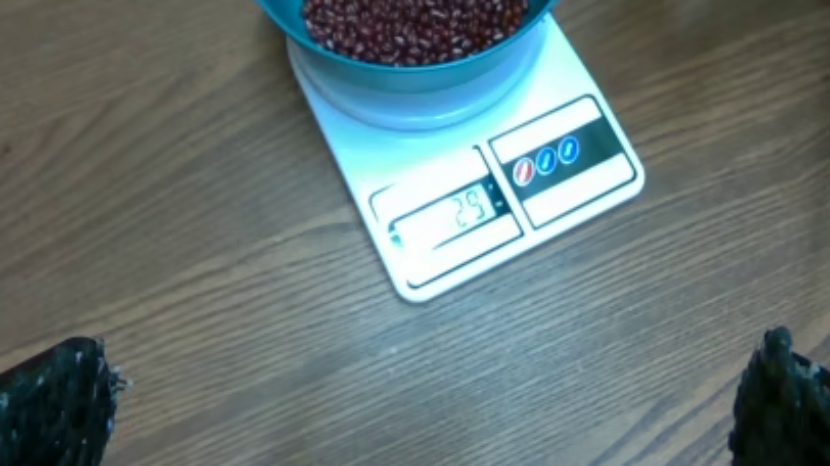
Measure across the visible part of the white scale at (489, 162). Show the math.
True size: about 15.0 cm
Edge pixels: (345, 177), (581, 65)
Apparent size = sqrt((581 - 345)^2 + (177 - 65)^2) = 261 px
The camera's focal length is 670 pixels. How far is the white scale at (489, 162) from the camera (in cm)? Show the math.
Depth = focal length * true size / apparent size = 670 * 15.0 / 261 = 38.5 cm
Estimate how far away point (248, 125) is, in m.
0.396
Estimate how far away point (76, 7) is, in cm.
42.6
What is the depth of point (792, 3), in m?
0.429
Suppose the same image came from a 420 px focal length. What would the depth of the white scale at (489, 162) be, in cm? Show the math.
Depth = focal length * true size / apparent size = 420 * 15.0 / 261 = 24.1 cm
